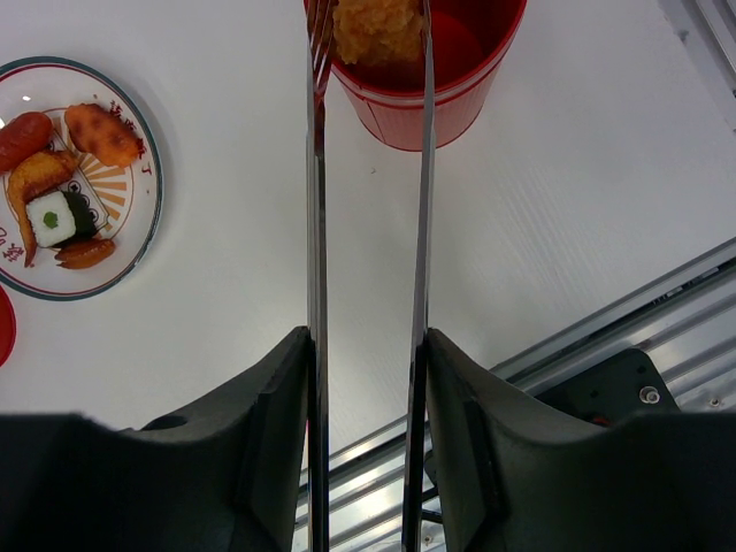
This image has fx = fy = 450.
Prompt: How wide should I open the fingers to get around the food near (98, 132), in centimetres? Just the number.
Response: 3.6

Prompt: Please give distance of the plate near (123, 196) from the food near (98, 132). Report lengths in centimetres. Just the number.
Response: 5.3

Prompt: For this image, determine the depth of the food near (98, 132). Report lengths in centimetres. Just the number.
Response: 35.7

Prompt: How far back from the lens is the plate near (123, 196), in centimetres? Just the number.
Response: 38.3

